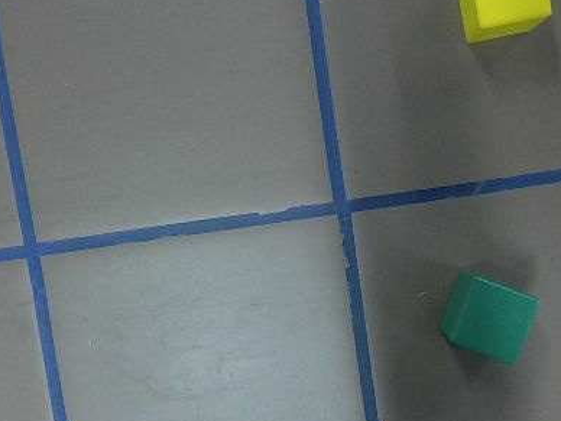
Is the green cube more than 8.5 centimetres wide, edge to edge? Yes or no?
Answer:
No.
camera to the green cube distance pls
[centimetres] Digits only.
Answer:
46.4
